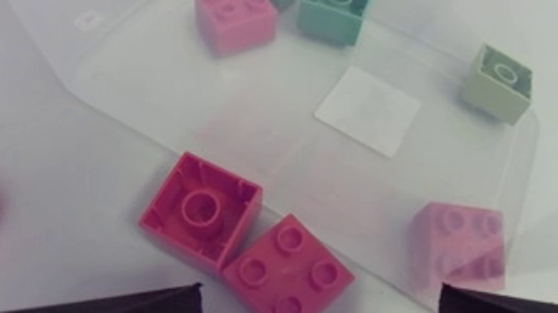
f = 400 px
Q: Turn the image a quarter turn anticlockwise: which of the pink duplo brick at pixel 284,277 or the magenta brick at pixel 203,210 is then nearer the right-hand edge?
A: The pink duplo brick.
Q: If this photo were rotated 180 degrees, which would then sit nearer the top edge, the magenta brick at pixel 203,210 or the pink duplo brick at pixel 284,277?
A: The pink duplo brick.
